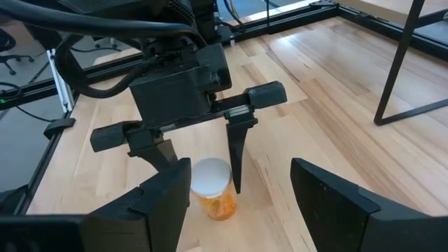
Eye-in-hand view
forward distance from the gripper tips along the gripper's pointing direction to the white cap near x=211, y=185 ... 9 cm.
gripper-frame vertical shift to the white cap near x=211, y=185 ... Down: 8 cm.
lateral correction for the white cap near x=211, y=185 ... Left.
